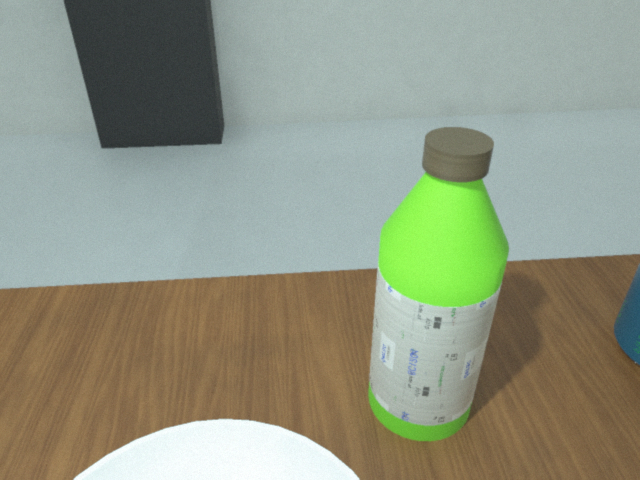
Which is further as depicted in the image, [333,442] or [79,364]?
[79,364]

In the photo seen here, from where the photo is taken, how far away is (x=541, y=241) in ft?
6.484

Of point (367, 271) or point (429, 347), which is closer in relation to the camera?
point (429, 347)

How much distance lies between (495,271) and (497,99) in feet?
9.656

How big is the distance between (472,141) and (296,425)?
19.4 cm

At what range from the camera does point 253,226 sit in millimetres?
2063

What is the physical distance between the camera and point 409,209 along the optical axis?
9.89 inches

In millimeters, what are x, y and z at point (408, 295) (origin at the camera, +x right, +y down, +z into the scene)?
(42, 27, 256)

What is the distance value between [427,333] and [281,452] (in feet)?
0.305

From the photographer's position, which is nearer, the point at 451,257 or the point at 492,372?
the point at 451,257

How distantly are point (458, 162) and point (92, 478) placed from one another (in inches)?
8.55

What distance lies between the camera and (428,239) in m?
0.243

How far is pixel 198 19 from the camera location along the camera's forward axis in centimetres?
233.2

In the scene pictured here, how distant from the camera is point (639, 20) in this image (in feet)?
9.098

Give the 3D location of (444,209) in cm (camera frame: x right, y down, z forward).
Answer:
(5.6, -1.4, 23.9)

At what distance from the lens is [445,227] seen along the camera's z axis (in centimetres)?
24.0

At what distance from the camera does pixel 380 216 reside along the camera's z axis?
212.0 centimetres

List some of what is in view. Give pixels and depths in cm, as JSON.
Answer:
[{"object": "bottle", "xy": [437, 290], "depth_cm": 24.7}]
